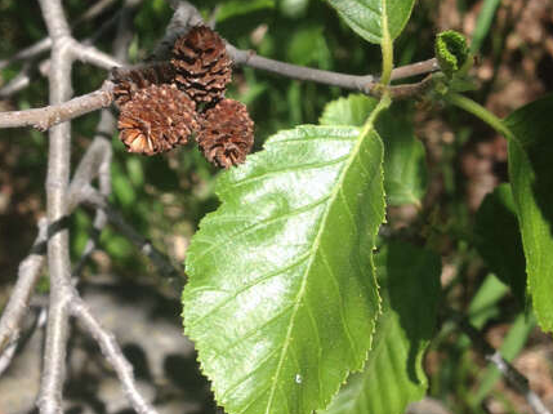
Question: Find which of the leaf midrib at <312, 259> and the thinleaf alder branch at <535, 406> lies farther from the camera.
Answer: thinleaf alder branch

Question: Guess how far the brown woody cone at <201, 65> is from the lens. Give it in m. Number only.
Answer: 0.192

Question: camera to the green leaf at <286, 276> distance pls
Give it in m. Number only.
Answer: 0.188

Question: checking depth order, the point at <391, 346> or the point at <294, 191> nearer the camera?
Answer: point at <294, 191>

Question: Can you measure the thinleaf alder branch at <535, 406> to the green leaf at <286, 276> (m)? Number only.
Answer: 0.103

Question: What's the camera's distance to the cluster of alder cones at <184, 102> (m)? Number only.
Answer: 0.192

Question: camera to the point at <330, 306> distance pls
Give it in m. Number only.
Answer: 0.187

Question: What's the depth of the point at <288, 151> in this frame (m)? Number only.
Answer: 0.191

